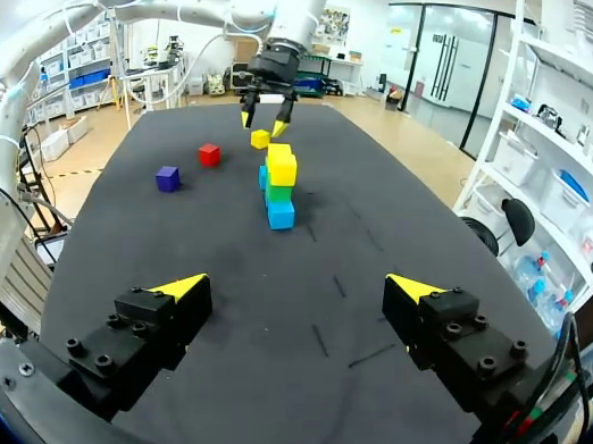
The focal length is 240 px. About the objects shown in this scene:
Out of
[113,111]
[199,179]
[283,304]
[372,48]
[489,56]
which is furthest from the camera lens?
[372,48]

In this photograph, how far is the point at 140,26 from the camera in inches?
96.06

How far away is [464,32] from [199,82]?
443.5cm

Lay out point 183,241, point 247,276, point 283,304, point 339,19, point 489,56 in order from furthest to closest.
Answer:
point 339,19
point 489,56
point 183,241
point 247,276
point 283,304

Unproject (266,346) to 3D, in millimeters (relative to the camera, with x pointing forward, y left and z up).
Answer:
(208, 29, -121)

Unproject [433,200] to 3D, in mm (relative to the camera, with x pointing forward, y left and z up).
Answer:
(413, -266, 36)

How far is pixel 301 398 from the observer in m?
0.172

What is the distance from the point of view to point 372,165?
1.613ft

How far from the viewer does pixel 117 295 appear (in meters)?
0.215

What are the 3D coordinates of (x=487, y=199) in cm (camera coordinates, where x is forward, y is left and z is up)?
(113.8, -118.0, 10.3)

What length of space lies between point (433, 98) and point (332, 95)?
185.0cm

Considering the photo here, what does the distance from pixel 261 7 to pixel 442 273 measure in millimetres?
592

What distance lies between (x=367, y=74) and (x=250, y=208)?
4.997 m

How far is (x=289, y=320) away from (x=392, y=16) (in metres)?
5.426

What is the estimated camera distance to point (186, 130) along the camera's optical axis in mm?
544

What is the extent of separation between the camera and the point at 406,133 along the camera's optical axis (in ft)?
9.540

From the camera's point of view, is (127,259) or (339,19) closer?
(127,259)

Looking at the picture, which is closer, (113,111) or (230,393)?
(230,393)

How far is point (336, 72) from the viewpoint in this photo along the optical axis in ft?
12.953

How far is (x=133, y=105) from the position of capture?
10.216ft

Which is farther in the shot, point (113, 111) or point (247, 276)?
point (113, 111)

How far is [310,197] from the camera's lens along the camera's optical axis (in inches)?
15.24

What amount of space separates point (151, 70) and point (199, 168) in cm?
201.5
